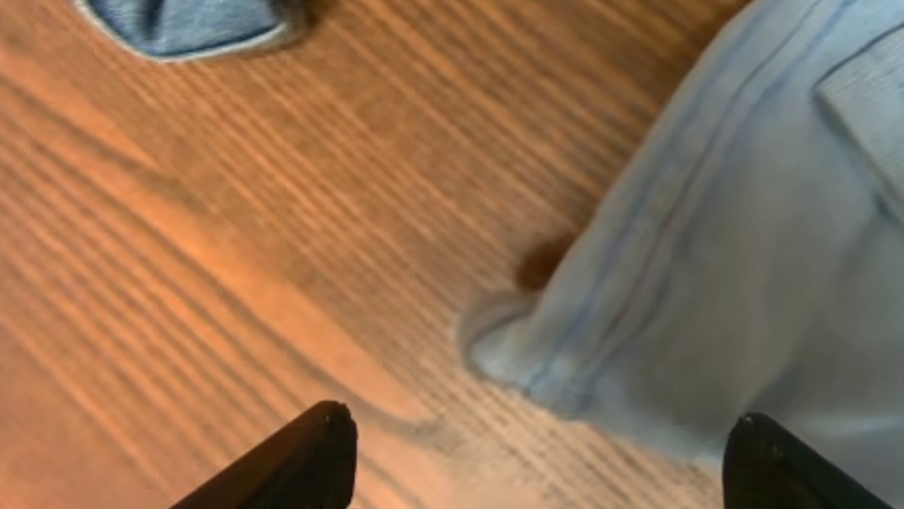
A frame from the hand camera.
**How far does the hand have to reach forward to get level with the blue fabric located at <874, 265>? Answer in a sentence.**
Along the tool axis, the blue fabric located at <874, 265> sits beyond the tool tip by 0.9 in.

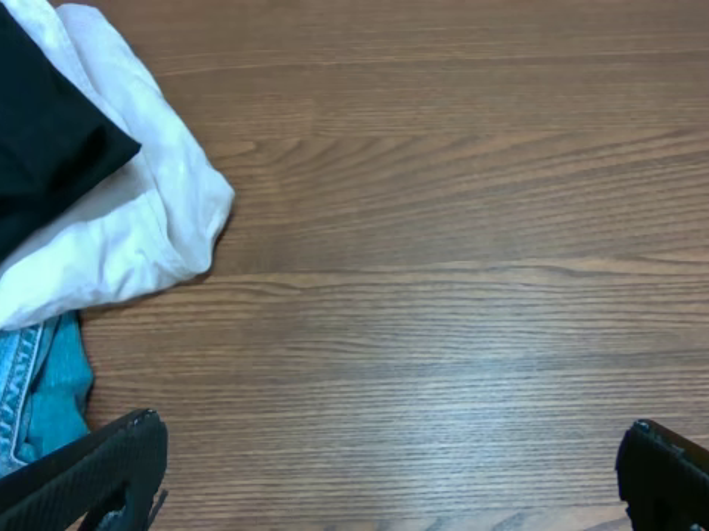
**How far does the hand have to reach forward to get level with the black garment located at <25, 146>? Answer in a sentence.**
Along the tool axis, the black garment located at <25, 146> sits beyond the tool tip by 6.9 in.

